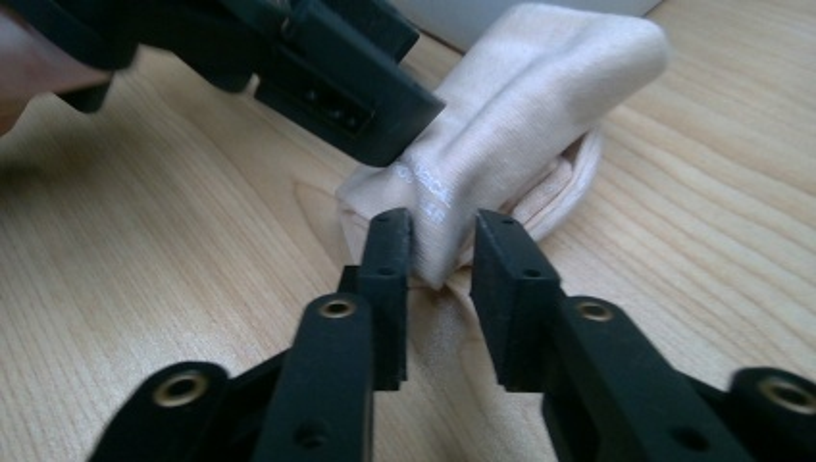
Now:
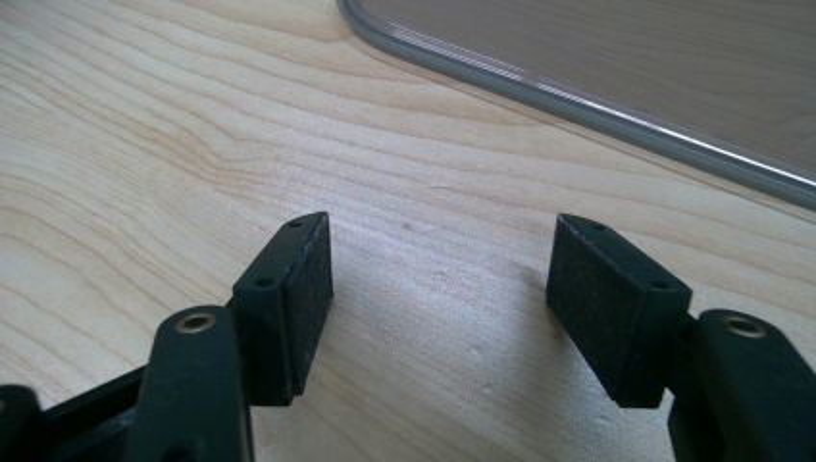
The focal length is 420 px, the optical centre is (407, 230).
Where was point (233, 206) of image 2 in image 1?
out of view
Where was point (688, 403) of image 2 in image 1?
on the gripper
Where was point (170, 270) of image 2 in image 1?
out of view
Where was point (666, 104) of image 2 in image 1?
out of view
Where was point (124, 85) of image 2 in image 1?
[641, 229]
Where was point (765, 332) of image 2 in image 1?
on the gripper
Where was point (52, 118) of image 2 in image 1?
[572, 255]
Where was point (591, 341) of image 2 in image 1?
on the gripper
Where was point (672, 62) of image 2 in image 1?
out of view
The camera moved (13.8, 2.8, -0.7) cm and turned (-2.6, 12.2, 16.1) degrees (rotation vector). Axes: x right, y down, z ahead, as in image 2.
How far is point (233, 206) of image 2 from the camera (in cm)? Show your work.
Match in image 1: out of view, so can't triangulate
Depth: about 11.9 cm
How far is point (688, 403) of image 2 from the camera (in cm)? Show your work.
Match in image 1: it moves with the camera, so can't triangulate
Depth: about 6.0 cm
